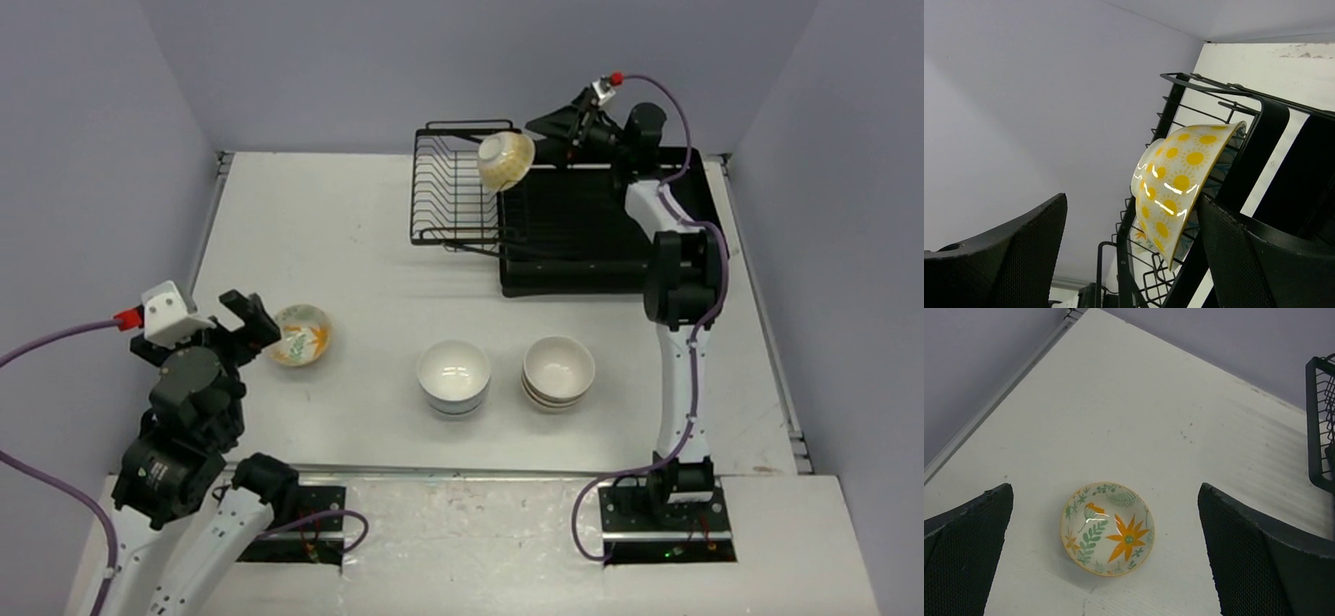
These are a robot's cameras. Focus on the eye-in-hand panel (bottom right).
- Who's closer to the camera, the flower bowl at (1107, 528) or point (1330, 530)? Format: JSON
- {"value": "flower bowl at (1107, 528)"}
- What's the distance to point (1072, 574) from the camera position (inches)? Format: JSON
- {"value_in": 15.4}
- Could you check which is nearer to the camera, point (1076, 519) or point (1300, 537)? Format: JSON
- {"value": "point (1300, 537)"}
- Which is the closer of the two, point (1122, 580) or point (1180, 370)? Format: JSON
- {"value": "point (1122, 580)"}
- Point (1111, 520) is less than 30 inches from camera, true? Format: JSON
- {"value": true}
